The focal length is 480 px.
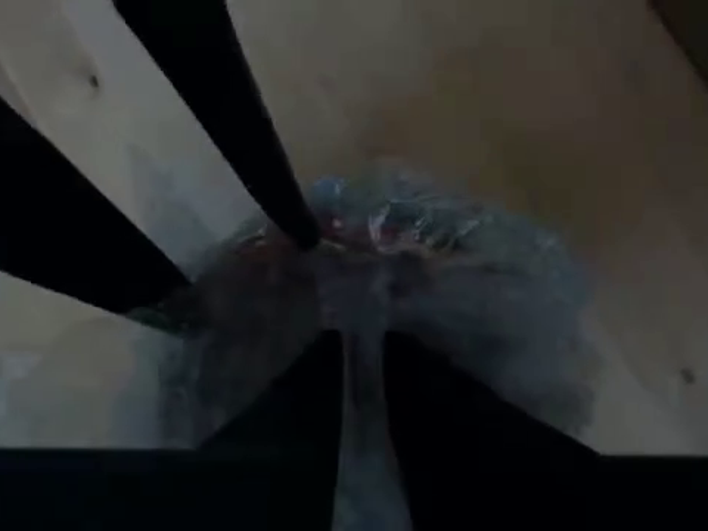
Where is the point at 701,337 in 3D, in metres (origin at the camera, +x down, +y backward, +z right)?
(0.028, -0.196, 0.135)

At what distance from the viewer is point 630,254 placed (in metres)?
0.200

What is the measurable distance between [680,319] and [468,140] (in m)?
0.109

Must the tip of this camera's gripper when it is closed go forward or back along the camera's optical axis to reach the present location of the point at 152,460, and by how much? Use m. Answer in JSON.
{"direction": "back", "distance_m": 0.077}

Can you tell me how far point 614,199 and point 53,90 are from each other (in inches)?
10.64

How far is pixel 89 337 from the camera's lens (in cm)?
23.0

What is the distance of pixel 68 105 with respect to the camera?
0.234 m

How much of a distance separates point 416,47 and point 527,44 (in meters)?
0.046

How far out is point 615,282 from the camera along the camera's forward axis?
0.656ft

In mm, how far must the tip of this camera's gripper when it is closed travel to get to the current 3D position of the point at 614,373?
139

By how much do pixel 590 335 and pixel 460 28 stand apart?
0.140 metres

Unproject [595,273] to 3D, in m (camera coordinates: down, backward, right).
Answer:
(0.003, -0.201, 0.097)

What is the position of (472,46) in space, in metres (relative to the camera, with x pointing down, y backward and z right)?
(-0.094, -0.209, 0.050)

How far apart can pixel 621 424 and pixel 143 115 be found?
0.253 meters

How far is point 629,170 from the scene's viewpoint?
0.200 metres

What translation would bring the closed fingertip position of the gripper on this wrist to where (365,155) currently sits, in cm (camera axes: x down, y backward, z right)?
(-6.8, -10.4, 0.3)

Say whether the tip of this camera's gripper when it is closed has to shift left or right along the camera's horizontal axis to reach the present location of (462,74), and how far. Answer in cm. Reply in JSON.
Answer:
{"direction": "right", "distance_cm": 4.4}

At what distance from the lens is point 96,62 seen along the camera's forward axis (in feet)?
0.760

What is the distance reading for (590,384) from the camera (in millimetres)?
200

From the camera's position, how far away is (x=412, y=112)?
0.211 metres

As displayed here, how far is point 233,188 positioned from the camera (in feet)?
0.730

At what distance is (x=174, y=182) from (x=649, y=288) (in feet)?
0.694
